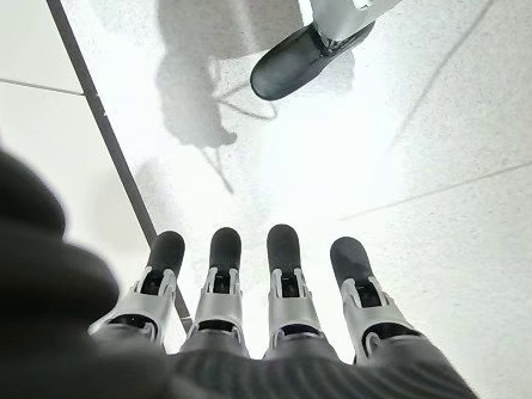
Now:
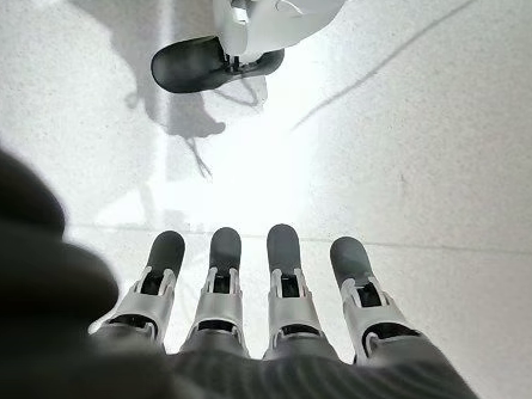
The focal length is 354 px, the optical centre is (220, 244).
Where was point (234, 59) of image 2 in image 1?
[331, 40]
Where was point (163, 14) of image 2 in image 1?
[243, 34]
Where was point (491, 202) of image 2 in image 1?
out of view
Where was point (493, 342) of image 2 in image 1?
out of view
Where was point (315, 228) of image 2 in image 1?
[467, 168]
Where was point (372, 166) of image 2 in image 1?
[509, 80]
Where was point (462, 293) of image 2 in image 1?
out of view
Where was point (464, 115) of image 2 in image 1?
out of view
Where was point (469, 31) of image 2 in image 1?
out of view
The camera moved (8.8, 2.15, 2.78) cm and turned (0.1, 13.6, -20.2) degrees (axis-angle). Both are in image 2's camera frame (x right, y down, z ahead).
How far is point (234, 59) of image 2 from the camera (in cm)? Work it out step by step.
Same point in image 1: (331, 40)
Lens distortion: small
Corrected for the turn = (331, 40) rotated by (-0.1, -13.6, 20.2) degrees = (303, 87)
Shift in x = 303 - 234 = 69 px
Pixels from centre = 303 - 220 = 83 px
Depth = (focal length × move right - pixels from centre × move ahead) / shift = (354 × 8.8 - 83 × 2.78) / 69 = (3115.2 - 230.74) / 69 = 2884.46 / 69 = 41.8 cm
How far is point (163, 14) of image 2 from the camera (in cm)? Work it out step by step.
Same point in image 1: (243, 34)
Lens distortion: small
Corrected for the turn = (243, 34) rotated by (-0.1, -13.6, 20.2) degrees = (231, 43)
Shift in x = 231 - 163 = 68 px
Pixels from centre = 231 - 220 = 11 px
Depth = (focal length × move right - pixels from centre × move ahead) / shift = (354 × 8.8 - 11 × 2.78) / 68 = (3115.2 - 30.58) / 68 = 3084.62 / 68 = 45.4 cm
